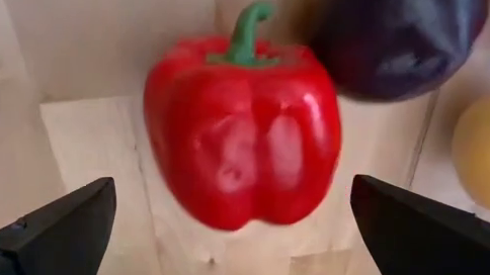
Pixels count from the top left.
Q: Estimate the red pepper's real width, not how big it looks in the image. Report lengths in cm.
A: 7 centimeters.
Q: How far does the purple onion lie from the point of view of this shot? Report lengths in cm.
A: 12 centimeters.
